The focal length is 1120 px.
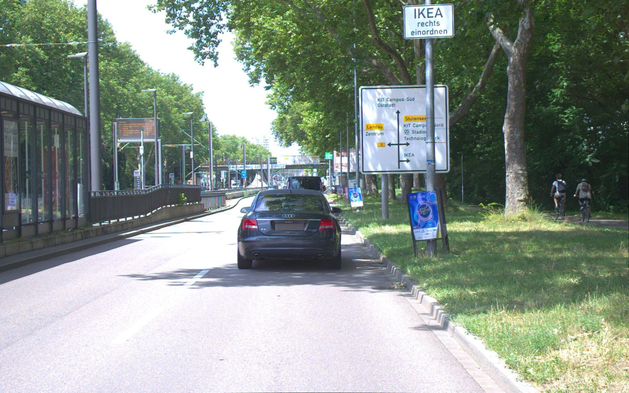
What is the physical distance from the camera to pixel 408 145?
41362 millimetres

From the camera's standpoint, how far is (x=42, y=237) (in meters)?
23.5

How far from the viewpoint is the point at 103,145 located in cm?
3286

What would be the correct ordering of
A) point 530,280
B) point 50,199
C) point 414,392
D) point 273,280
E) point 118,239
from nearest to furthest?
1. point 414,392
2. point 530,280
3. point 273,280
4. point 50,199
5. point 118,239

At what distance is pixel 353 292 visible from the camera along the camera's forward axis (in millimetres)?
16489

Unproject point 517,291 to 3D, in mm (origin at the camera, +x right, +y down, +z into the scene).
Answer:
(2625, 1255, 14353)

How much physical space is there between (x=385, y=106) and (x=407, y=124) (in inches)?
40.5

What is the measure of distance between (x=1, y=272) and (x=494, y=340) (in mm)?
10436

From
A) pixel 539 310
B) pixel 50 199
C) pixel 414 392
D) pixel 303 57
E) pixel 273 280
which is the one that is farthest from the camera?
pixel 303 57

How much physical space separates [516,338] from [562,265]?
7751mm

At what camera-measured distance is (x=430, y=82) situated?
157 feet

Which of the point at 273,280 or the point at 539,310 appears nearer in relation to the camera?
the point at 539,310

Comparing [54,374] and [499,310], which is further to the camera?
[499,310]

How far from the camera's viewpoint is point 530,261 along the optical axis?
60.7 ft

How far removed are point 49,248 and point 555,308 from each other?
44.5ft

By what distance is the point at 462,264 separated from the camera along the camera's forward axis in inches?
735

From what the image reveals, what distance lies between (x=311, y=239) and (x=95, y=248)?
869cm

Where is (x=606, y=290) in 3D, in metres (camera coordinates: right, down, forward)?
(3.71, 1.22, 14.19)

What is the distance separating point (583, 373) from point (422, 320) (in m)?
4.64

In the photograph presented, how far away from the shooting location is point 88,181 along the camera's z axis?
28.0 metres

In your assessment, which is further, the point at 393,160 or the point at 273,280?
the point at 393,160

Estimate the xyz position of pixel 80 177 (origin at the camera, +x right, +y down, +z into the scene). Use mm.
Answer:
(-5661, -357, 27422)

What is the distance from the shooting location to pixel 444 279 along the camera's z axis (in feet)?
54.4
